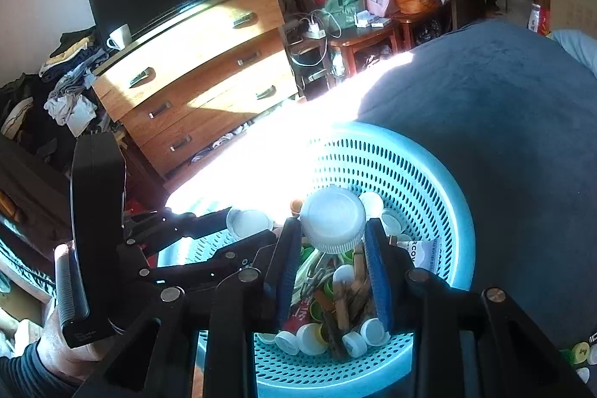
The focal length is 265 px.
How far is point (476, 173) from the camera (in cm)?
40.1
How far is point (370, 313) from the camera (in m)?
0.256
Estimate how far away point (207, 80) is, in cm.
100.0
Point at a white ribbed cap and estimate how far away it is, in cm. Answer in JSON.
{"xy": [333, 219], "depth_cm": 12.7}
